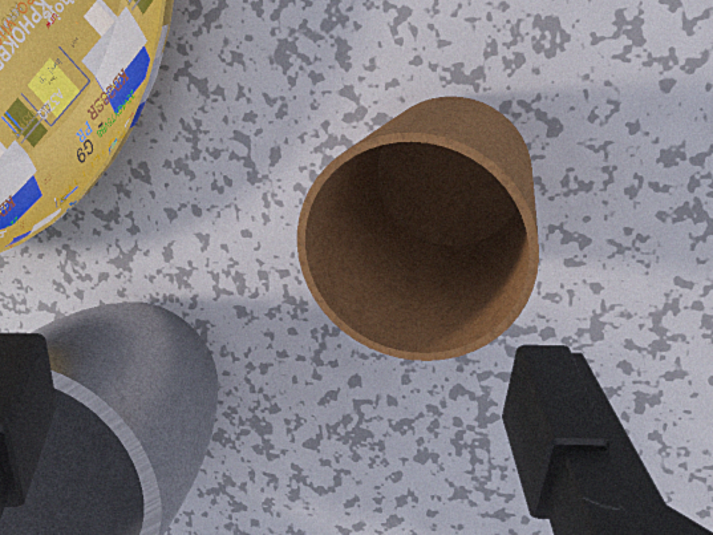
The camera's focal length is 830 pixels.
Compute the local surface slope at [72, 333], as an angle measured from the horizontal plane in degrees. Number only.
87
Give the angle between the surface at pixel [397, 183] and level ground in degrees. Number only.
0
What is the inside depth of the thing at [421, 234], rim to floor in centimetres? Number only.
6.0
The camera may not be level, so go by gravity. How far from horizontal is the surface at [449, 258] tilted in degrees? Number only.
87
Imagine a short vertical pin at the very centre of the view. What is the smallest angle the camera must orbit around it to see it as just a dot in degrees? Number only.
25
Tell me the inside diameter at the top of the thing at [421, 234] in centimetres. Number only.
4.8
